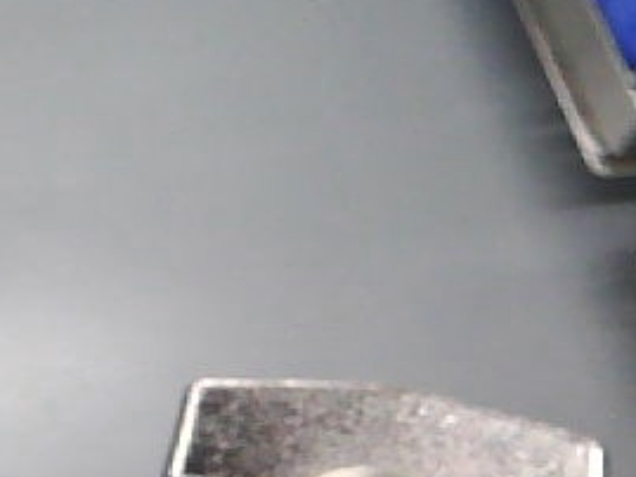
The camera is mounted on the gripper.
1. What's the straight distance from the spot at pixel [296, 64] over to the spot at pixel [57, 381]?
[A] 3 feet
[B] 2 feet
[C] 1 foot
B
2. Depth reading at the spot at pixel [218, 62] (feet)? A rough figure will do.
5 feet
3. Estimate the distance between the camera and the spot at pixel [296, 64].
[A] 23 feet
[B] 5 feet
[C] 11 feet
B
4. Tell me how far it is between the spot at pixel [407, 175] and the spot at pixel [263, 412].
[A] 4 feet
[B] 32 feet
[C] 8 feet
[D] 16 feet
A
5. Compute the norm of the vector from the spot at pixel [218, 62] to the spot at pixel [634, 275].
[A] 2 feet
[B] 9 feet
[C] 4 feet
[D] 1 foot
A
